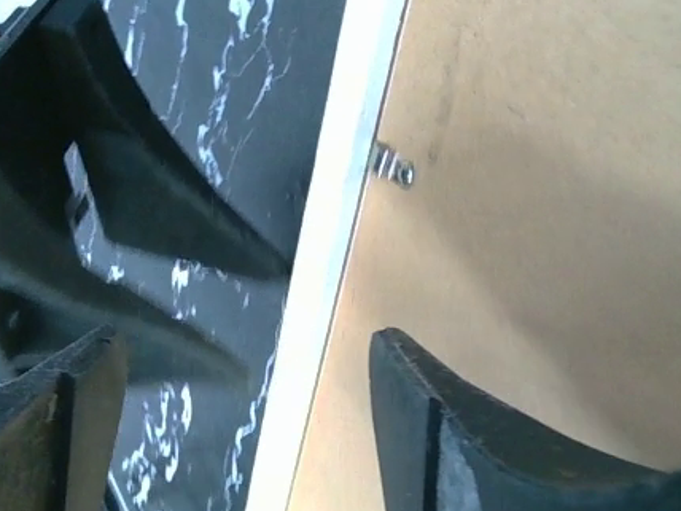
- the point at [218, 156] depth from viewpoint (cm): 30.0
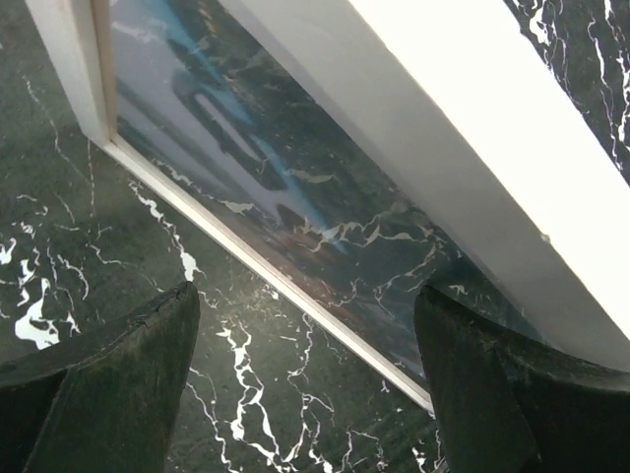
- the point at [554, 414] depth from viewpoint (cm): 6.3
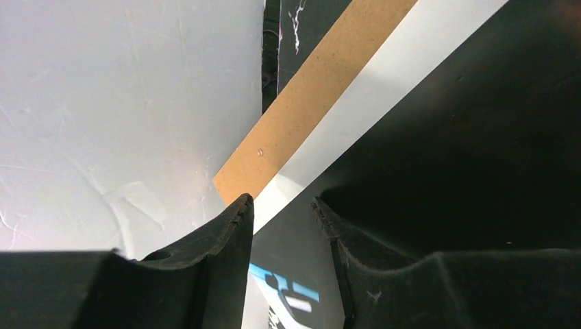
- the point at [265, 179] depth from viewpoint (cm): 18.5
